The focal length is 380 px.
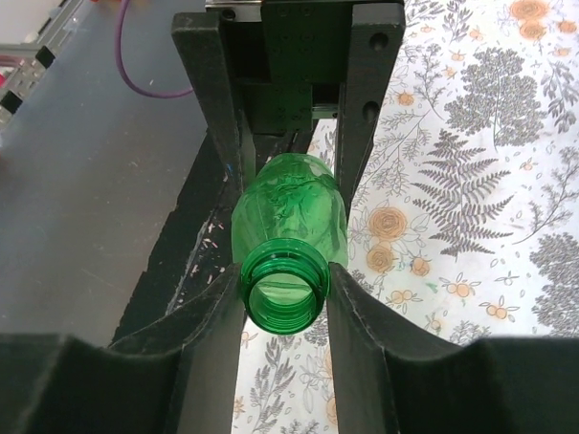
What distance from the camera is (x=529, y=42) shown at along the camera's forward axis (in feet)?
1.543

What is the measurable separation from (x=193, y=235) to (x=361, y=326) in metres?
0.383

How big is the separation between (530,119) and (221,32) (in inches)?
15.64

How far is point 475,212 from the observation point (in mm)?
384

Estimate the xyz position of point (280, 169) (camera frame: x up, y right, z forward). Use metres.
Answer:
(0.024, -0.004, 0.190)

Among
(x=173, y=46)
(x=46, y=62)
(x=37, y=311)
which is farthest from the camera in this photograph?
(x=46, y=62)

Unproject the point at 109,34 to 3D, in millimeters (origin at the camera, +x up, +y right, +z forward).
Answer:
(332, -328, 685)

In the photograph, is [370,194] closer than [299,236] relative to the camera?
No

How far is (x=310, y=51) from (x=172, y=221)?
331 millimetres

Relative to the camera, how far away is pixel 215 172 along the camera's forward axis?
18.96 inches

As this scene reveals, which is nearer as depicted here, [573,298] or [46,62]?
[573,298]

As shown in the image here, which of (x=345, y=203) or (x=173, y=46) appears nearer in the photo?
(x=345, y=203)

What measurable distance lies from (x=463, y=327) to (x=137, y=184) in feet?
1.384

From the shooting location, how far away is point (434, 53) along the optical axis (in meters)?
0.495

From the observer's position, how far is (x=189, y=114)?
54.2 centimetres

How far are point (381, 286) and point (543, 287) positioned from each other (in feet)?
0.474

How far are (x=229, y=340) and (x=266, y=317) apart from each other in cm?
5.0

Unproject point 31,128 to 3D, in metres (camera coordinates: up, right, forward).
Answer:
(0.144, -0.422, 0.611)

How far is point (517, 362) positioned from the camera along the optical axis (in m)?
0.032

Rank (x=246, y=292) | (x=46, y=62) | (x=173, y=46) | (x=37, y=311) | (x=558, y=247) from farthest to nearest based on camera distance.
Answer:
1. (x=46, y=62)
2. (x=173, y=46)
3. (x=37, y=311)
4. (x=558, y=247)
5. (x=246, y=292)

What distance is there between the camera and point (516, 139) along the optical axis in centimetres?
41.2

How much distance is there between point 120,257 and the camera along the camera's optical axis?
1.488 feet

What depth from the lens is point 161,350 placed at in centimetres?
6.9
